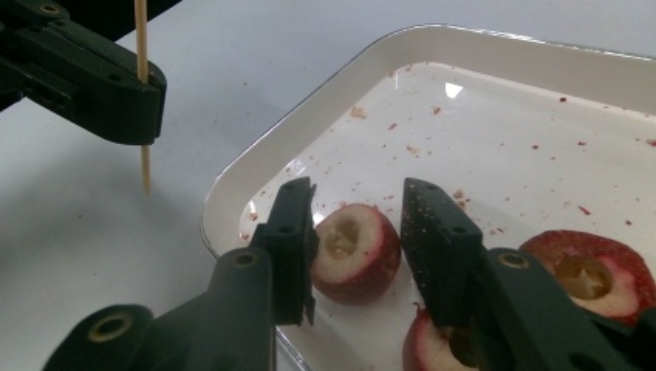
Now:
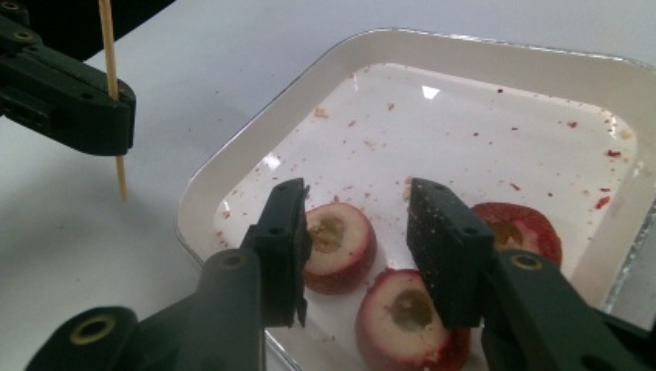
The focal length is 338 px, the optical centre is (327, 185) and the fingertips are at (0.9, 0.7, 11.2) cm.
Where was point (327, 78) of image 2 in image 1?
[366, 75]
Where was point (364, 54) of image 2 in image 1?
[406, 52]
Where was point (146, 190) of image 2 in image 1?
[171, 185]
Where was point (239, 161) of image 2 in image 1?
[269, 160]
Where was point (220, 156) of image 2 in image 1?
[250, 153]
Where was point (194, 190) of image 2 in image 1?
[221, 188]
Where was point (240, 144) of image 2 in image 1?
[272, 141]
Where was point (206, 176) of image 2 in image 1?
[234, 174]
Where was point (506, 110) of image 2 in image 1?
[571, 122]
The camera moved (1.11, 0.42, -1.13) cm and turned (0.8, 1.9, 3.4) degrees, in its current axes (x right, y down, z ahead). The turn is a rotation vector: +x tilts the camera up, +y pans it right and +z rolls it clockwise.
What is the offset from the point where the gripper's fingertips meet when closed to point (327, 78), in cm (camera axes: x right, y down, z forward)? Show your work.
In image 1: (366, 75)
Lens distortion: small
Corrected for the turn = (366, 75) rotated by (-0.8, -1.9, -3.4) degrees = (348, 79)
Shift in x = 348 − 327 = 21 px
Pixels from centre = 348 − 327 = 21 px
Depth = (focal length × move right − pixels from centre × move ahead) ÷ shift = (338 × 1.11 − 21 × (-1.13)) ÷ 21 = (375.18 − (-23.73)) ÷ 21 = 398.91 ÷ 21 = 19.0 cm
Right of the camera = (x − centre x) × depth ÷ focal length = (327 − 327) × 19.0 ÷ 338 = 0.0 cm
Down from the camera = (y − centre y) × depth ÷ focal length = (78 − 185) × 19.0 ÷ 338 = -6.0 cm
Offset = (right, down, depth) − fingertips = (0.0, -6.0, 19.0) − (0.9, 0.7, 11.2) = (-0.9, -6.7, 7.8) cm
Would the fingertips close on that exact spot? no
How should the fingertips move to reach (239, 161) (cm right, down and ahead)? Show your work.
In image 1: (269, 160)
Lens distortion: small
Corrected for the turn = (269, 160) rotated by (-0.8, -1.9, -3.4) degrees = (256, 168)
Shift in x = 256 − 239 = 17 px
Pixels from centre = 256 − 327 = -71 px
Depth = (focal length × move right − pixels from centre × move ahead) ÷ shift = (338 × 1.11 − (-71) × (-1.13)) ÷ 17 = (375.18 − 80.23) ÷ 17 = 294.95 ÷ 17 = 17.3 cm
Right of the camera = (x − centre x) × depth ÷ focal length = (239 − 327) × 17.3 ÷ 338 = -4.5 cm
Down from the camera = (y − centre y) × depth ÷ focal length = (161 − 185) × 17.3 ÷ 338 = -1.2 cm
Offset = (right, down, depth) − fingertips = (-4.5, -1.2, 17.3) − (0.9, 0.7, 11.2) = (-5.4, -1.9, 6.1) cm
Would the fingertips close on that exact spot? no
